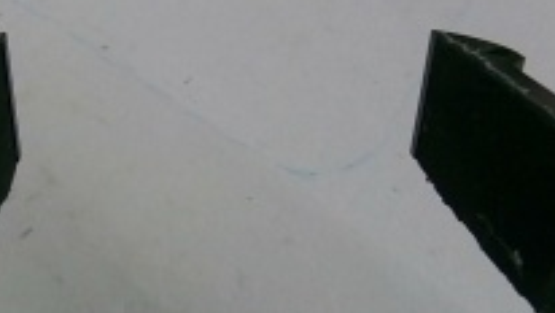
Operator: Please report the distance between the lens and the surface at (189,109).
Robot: 22.4 cm
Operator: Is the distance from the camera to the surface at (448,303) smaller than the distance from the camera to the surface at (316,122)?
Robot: Yes
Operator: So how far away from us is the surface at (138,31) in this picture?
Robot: 24.2 cm
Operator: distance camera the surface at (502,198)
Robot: 9.6 cm
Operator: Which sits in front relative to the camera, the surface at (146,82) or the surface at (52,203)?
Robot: The surface at (52,203)
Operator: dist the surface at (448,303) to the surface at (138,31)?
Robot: 15.4 cm
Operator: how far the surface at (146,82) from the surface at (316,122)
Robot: 6.8 cm
